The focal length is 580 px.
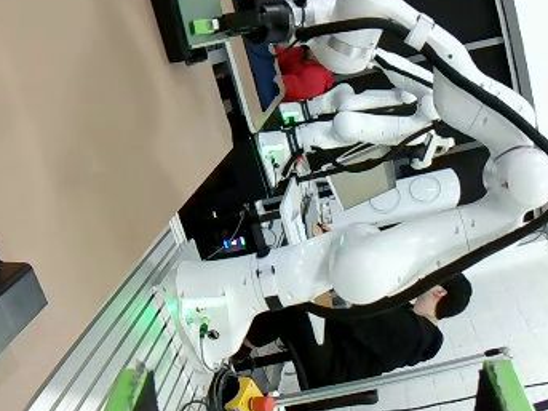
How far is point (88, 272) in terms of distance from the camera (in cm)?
50.0

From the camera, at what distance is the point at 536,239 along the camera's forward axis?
15.974 feet

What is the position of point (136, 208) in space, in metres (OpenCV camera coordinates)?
(-0.155, 0.003, 0.640)

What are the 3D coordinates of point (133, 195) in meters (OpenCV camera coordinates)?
(-0.158, -0.011, 0.637)

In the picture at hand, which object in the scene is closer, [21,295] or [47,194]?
[21,295]

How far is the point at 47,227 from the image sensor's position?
0.451 metres

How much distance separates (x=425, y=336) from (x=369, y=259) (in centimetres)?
185.3

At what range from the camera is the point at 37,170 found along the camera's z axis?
17.96 inches

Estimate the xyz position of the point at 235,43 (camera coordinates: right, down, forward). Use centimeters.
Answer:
(-14.5, -58.5, 204.9)

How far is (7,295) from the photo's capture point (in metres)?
0.309

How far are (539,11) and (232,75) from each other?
338.2 centimetres

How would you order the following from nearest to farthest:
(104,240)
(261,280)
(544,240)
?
1. (104,240)
2. (261,280)
3. (544,240)

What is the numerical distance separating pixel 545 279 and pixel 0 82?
4778 mm

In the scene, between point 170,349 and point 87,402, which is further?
point 170,349

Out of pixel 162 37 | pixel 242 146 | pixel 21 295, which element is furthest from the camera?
pixel 242 146

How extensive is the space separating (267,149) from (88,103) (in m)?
1.539

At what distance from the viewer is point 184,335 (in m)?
0.977

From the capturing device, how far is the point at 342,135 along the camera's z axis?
2068mm

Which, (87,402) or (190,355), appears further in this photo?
(190,355)

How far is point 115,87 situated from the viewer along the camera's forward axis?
656mm

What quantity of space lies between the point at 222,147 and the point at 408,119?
1.272m

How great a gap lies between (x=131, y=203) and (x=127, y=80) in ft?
0.551

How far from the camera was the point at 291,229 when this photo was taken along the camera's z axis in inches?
87.48
